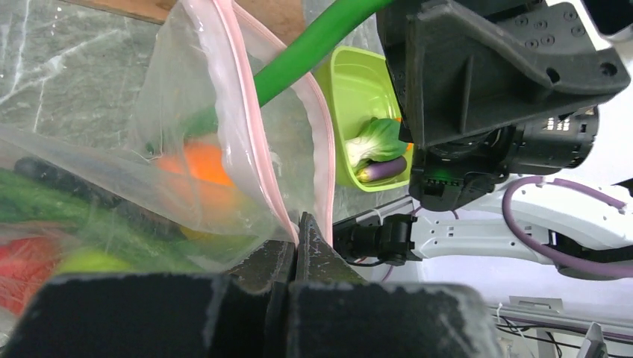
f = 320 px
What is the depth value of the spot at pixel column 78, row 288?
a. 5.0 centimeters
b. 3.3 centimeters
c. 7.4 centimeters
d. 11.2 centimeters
b
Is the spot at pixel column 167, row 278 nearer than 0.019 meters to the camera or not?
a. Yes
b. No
b
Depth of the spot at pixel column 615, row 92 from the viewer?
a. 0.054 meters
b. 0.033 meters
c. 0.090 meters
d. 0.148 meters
d
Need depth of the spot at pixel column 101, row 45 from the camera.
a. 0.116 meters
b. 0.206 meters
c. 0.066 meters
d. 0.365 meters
d
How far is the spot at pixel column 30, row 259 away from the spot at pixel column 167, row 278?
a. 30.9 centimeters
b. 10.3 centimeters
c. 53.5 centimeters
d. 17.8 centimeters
a
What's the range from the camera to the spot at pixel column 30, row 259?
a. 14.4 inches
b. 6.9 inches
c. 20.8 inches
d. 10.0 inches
d
